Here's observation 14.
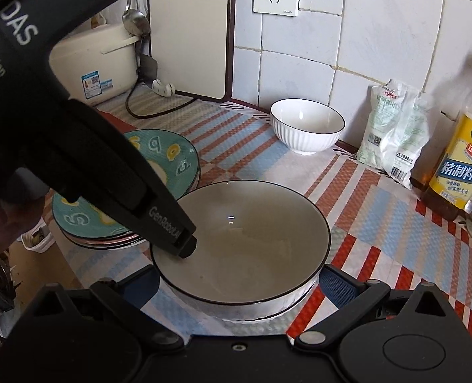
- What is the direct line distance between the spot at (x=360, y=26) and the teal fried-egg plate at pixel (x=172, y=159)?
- ~13.8 inches
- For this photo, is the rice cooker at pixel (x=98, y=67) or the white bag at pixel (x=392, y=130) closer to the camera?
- the white bag
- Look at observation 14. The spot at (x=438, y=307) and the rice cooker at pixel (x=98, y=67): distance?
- ~27.3 inches
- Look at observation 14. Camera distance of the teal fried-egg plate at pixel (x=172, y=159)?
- ~12.9 inches
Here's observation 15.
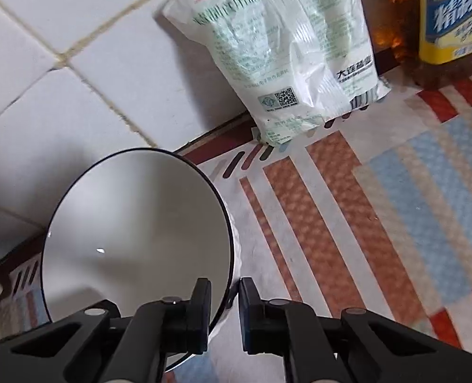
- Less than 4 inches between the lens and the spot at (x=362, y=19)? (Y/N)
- N
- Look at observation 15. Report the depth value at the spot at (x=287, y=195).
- ~9.5 inches
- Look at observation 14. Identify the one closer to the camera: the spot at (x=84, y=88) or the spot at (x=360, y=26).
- the spot at (x=360, y=26)
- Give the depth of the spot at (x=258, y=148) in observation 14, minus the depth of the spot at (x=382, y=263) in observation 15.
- 7.4 inches
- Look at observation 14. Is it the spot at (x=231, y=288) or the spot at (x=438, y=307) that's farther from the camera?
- the spot at (x=231, y=288)
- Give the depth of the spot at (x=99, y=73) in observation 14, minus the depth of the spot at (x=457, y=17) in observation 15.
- 13.2 inches
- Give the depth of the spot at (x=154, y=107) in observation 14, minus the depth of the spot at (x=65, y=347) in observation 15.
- 17.8 inches
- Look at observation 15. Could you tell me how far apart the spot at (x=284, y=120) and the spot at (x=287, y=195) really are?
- ~2.0 inches
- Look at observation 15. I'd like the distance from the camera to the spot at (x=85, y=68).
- ~7.9 inches
